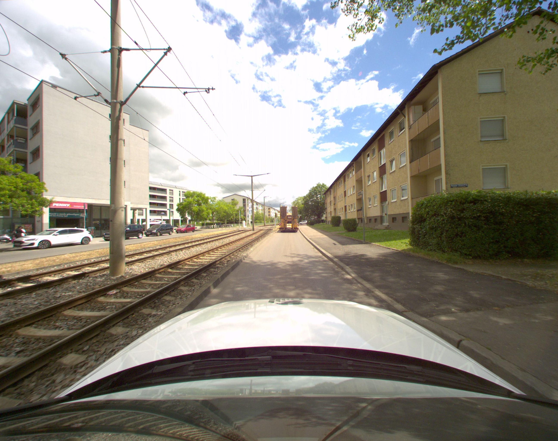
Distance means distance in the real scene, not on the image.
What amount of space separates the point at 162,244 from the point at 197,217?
91.4 feet

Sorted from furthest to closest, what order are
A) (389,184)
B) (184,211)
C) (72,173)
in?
(184,211)
(72,173)
(389,184)

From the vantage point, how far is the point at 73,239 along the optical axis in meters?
17.0

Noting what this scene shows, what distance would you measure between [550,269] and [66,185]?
35.2 meters

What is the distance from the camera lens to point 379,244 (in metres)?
10.3

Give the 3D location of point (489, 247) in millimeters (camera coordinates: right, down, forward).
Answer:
(5904, 810, 5969)

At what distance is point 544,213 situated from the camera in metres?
5.69

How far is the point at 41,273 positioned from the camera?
22.1 feet

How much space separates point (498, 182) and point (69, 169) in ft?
125

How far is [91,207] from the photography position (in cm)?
2730

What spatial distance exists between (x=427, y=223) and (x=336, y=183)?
135 feet

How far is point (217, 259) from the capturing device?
828cm

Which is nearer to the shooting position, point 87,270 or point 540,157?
point 87,270

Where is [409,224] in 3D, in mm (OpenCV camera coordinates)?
(5015, 184, 8263)

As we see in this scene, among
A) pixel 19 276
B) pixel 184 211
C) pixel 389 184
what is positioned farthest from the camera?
pixel 184 211

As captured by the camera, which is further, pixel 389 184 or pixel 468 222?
pixel 389 184

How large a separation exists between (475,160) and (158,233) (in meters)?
32.1

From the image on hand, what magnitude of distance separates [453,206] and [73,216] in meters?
36.3

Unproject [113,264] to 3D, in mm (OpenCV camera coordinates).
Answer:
(-6269, 1651, 7705)

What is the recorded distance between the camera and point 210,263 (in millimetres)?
7516

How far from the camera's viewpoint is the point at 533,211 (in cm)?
592

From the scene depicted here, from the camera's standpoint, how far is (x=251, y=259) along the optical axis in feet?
26.5

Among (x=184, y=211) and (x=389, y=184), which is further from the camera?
(x=184, y=211)
